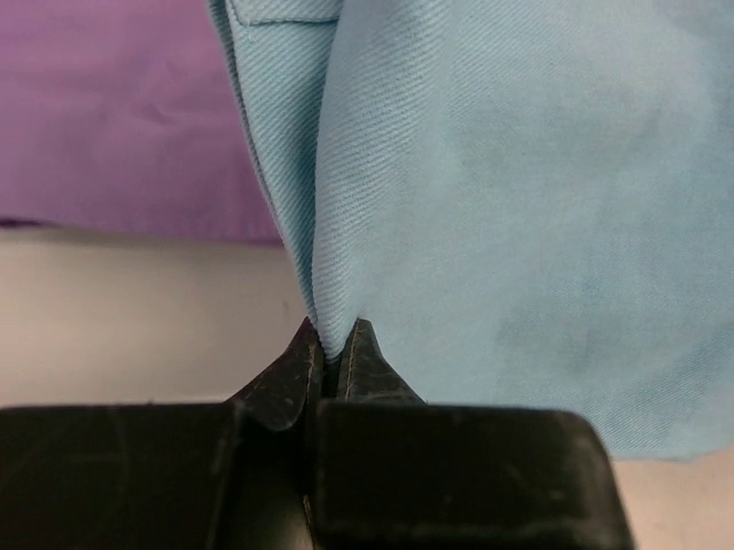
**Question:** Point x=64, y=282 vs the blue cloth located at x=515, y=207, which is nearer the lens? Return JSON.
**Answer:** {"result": "blue cloth located at x=515, y=207"}

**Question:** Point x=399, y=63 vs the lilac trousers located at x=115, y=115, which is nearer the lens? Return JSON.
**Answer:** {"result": "point x=399, y=63"}

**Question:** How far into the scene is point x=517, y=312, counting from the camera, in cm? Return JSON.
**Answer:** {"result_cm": 21.7}

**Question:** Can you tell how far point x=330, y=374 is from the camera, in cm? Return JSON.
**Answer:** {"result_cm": 10.2}

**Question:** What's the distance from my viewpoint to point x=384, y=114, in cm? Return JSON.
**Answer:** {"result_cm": 10.4}

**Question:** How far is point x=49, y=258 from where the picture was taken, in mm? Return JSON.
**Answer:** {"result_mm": 299}

